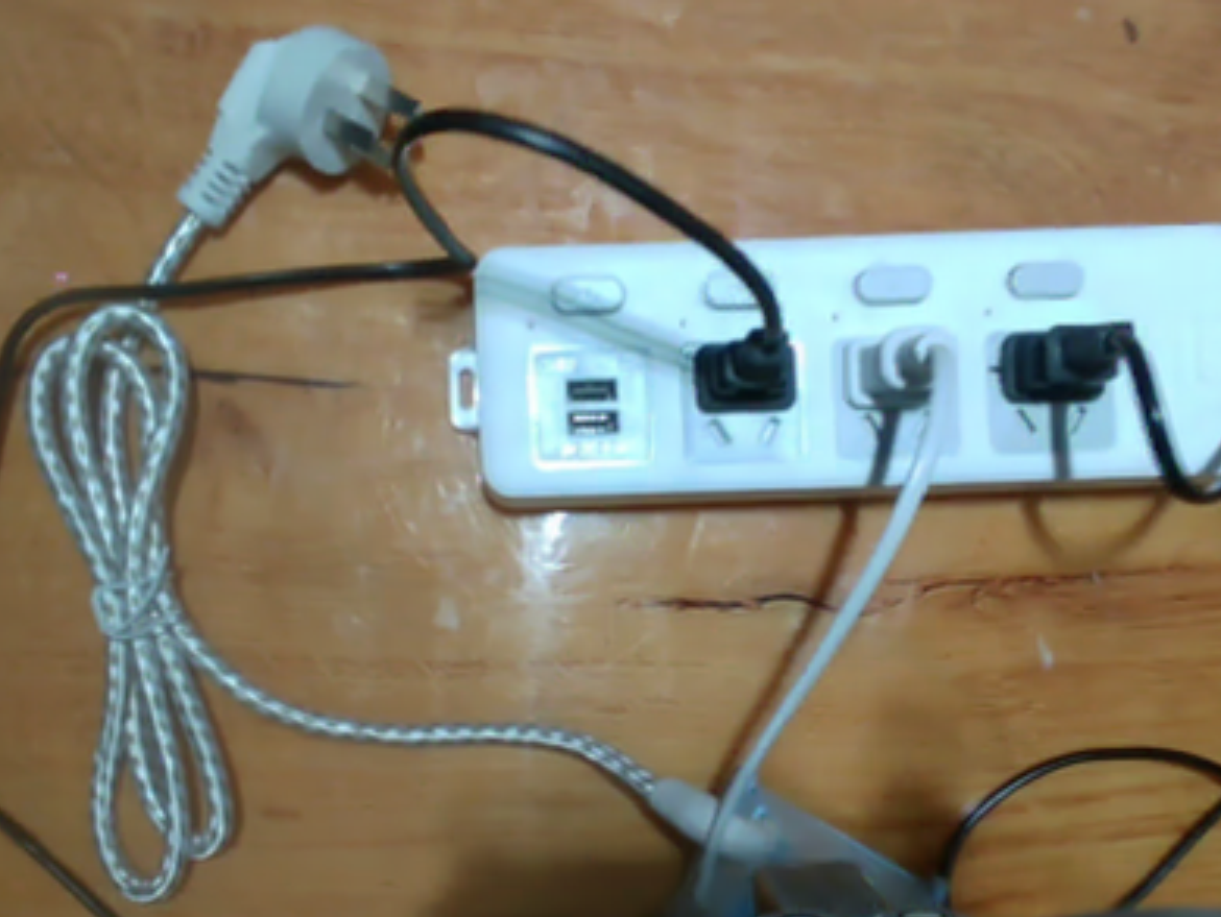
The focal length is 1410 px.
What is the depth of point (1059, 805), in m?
0.417
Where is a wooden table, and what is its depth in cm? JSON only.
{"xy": [330, 818], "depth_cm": 41.0}
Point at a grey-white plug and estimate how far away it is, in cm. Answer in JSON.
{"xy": [298, 89], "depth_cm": 38.8}
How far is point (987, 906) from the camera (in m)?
0.415
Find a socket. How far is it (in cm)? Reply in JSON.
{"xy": [862, 358], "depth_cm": 38.4}
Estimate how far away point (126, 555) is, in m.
0.391
